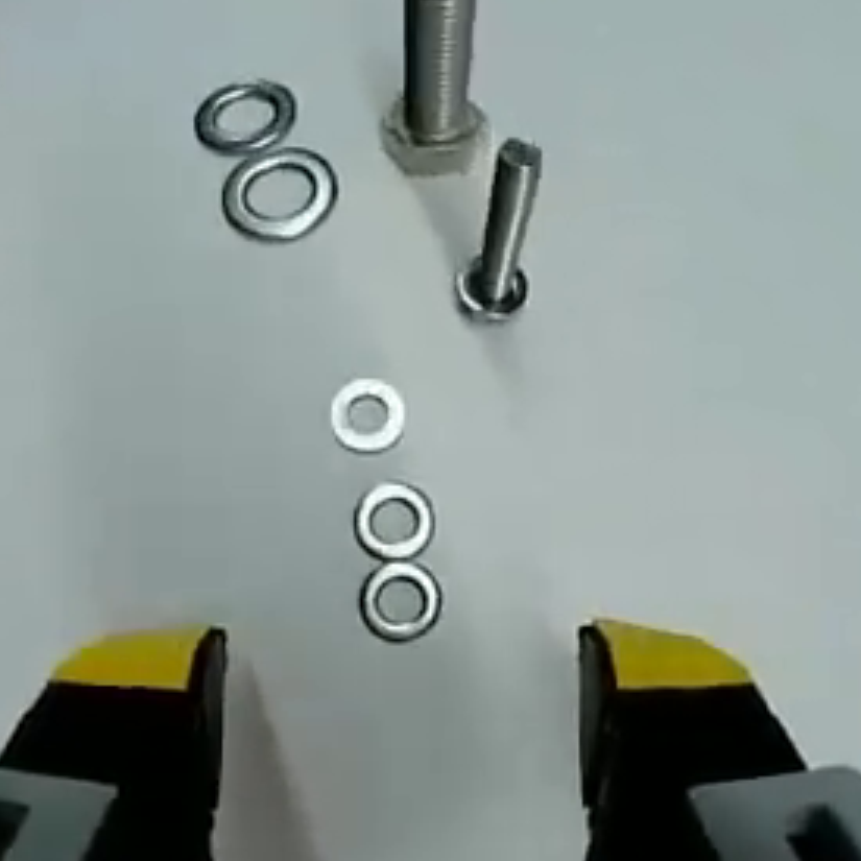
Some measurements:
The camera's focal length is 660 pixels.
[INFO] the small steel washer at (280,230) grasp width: 3.6 cm.
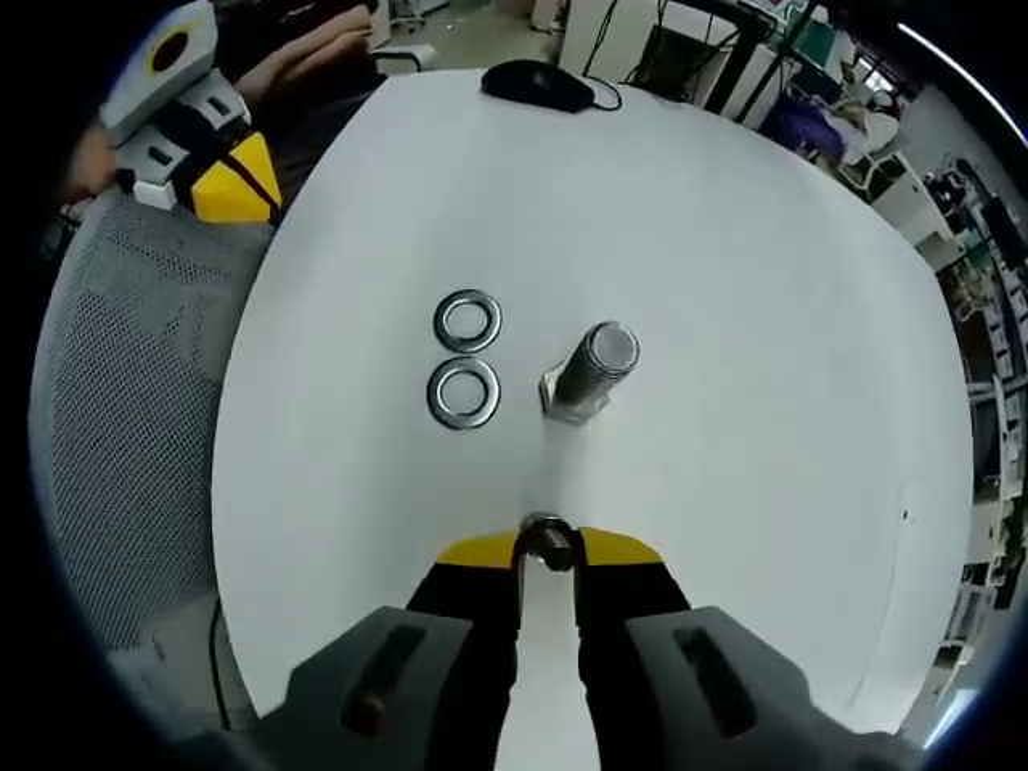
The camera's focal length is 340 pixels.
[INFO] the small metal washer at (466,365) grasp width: 3.6 cm.
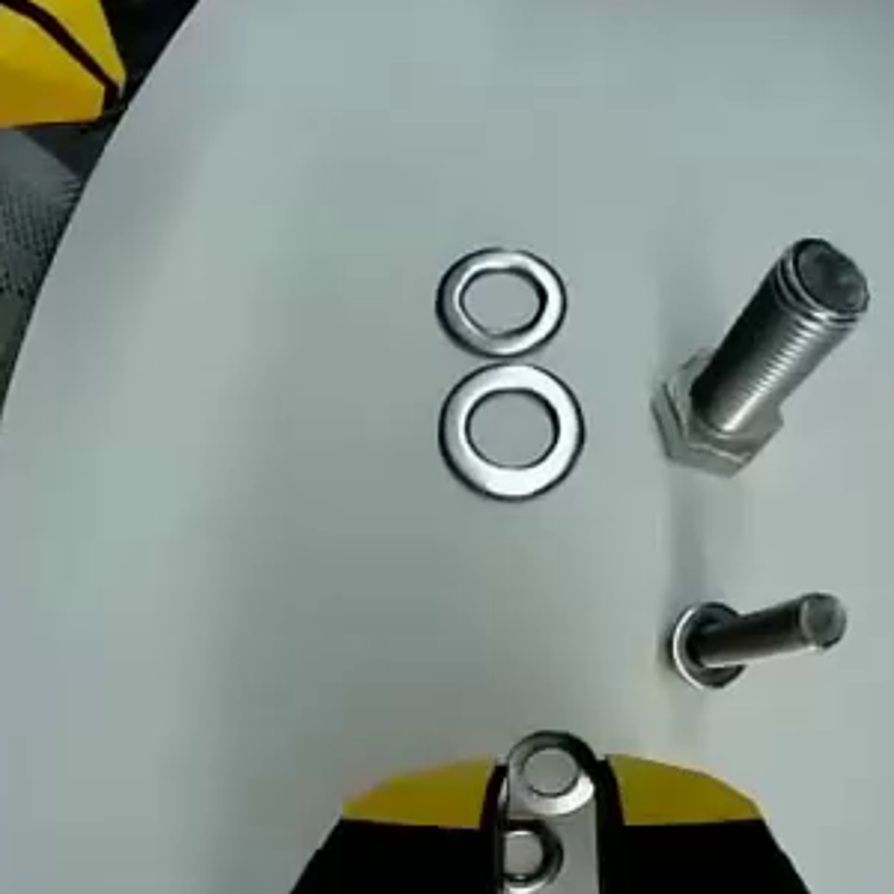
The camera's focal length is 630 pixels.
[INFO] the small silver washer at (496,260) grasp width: 3.5 cm.
